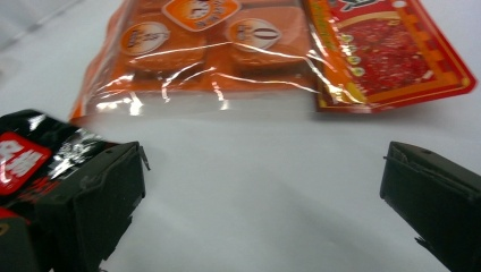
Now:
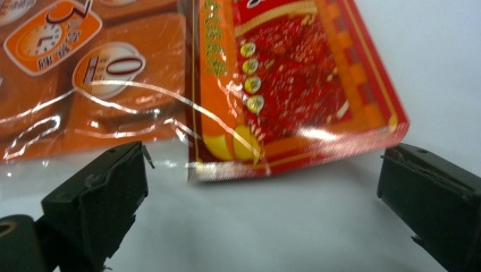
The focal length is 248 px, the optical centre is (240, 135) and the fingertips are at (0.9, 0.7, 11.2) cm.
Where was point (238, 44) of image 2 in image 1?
[338, 34]
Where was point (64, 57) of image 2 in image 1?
[215, 22]
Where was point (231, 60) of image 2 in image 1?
[336, 43]
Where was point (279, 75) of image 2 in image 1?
[374, 54]
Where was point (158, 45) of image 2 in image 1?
[287, 25]
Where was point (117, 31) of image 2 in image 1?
[253, 11]
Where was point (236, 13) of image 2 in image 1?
[333, 14]
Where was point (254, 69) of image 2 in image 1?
[353, 51]
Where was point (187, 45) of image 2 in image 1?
[307, 28]
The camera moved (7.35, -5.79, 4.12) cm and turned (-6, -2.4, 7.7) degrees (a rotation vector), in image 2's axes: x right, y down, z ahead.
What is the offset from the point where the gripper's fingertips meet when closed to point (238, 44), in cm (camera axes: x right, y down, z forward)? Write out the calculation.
In image 1: (338, 34)
Lens distortion: small
With the camera's turn undone = (338, 34) rotated by (6, 2.4, -7.7) degrees = (338, -14)
Shift in x = 338 - 238 = 100 px
Pixels from centre = 338 - 240 = 98 px
Depth = (focal length · move right - pixels from centre · move ahead) / shift = (248 · 7.35 - 98 · 4.12) / 100 = (1822.8 - 403.76) / 100 = 1419.04 / 100 = 14.2 cm
Right of the camera = (x - centre x) · depth / focal length = (238 - 240) · 14.2 / 248 = -0.1 cm
Down from the camera = (y - centre y) · depth / focal length = (44 - 135) · 14.2 / 248 = -5.2 cm
Offset = (right, down, depth) - fingertips = (-0.1, -5.2, 14.2) - (0.9, 0.7, 11.2) = (-1.0, -5.9, 3.0) cm
Between the fingers? no
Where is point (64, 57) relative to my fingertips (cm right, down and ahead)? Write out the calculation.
In image 1: (215, 22)
Lens distortion: small
With the camera's turn undone = (215, 22) rotated by (6, 2.4, -7.7) degrees = (207, -6)
Shift in x = 207 - 64 = 143 px
Pixels from centre = 207 - 240 = -33 px
Depth = (focal length · move right - pixels from centre · move ahead) / shift = (248 · 7.35 - (-33) · 4.12) / 143 = (1822.8 - (-135.96)) / 143 = 1958.76 / 143 = 13.7 cm
Right of the camera ≈ -9.9 cm
Down from the camera ≈ -4.4 cm
Offset = (right, down, depth) - fingertips = (-9.9, -4.4, 13.7) - (0.9, 0.7, 11.2) = (-10.8, -5.1, 2.5) cm
Between the fingers? no
